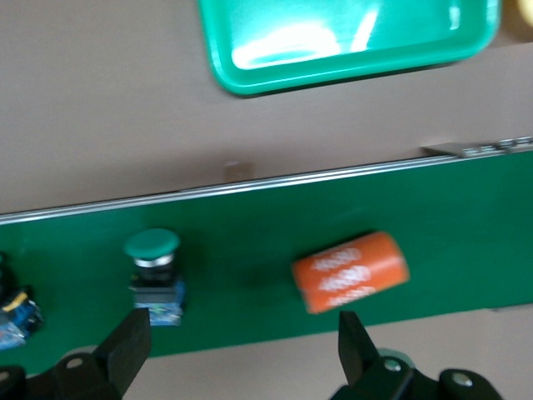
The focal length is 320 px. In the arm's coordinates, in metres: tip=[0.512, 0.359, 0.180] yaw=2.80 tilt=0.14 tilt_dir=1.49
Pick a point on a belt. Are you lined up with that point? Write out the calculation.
Belt: at (250, 242)
Going straight down, the gripper lands at: (249, 238)
Error right in the image ~ 0.000 m
Error up in the image ~ -0.004 m
Image right, in the arm's axes = (cos(yaw), sin(yaw)) = (cos(2.80), sin(2.80)) = (-0.942, 0.335)
Image up, in the arm's axes = (-sin(yaw), cos(yaw)) = (-0.335, -0.942)
Move = error right * image right + error up * image up = 0.000 * (-0.942, 0.335) + (-0.004) * (-0.335, -0.942) = (0.001, 0.004) m
New position = tip + move = (0.512, 0.359) + (0.001, 0.004) = (0.513, 0.363) m
Length of the move = sqrt(0.001**2 + 0.004**2) = 0.004 m
Lined up (within 0.02 m)? 0.004 < 0.02, so yes
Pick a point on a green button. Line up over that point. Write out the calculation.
Green button: at (153, 267)
Going straight down, the gripper lands at: (249, 238)
Error right in the image ~ -0.076 m
Error up in the image ~ -0.015 m
Image right, in the arm's axes = (cos(yaw), sin(yaw)) = (cos(2.80), sin(2.80)) = (-0.942, 0.335)
Image up, in the arm's axes = (-sin(yaw), cos(yaw)) = (-0.335, -0.942)
Move = error right * image right + error up * image up = -0.076 * (-0.942, 0.335) + (-0.015) * (-0.335, -0.942) = (0.077, -0.011) m
New position = tip + move = (0.512, 0.359) + (0.077, -0.011) = (0.589, 0.348) m
Length of the move = sqrt(0.077**2 + (-0.011)**2) = 0.078 m
Lined up to begin with (within 0.02 m)? 0.078 >= 0.02, so no
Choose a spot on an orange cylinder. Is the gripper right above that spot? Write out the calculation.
Orange cylinder: at (351, 270)
Going straight down, the gripper lands at: (249, 238)
Error right in the image ~ 0.082 m
Error up in the image ~ -0.022 m
Image right, in the arm's axes = (cos(yaw), sin(yaw)) = (cos(2.80), sin(2.80)) = (-0.942, 0.335)
Image up, in the arm's axes = (-sin(yaw), cos(yaw)) = (-0.335, -0.942)
Move = error right * image right + error up * image up = 0.082 * (-0.942, 0.335) + (-0.022) * (-0.335, -0.942) = (-0.070, 0.048) m
New position = tip + move = (0.512, 0.359) + (-0.070, 0.048) = (0.442, 0.407) m
Length of the move = sqrt((-0.070)**2 + 0.048**2) = 0.085 m
Lined up (within 0.02 m)? 0.085 >= 0.02, so no
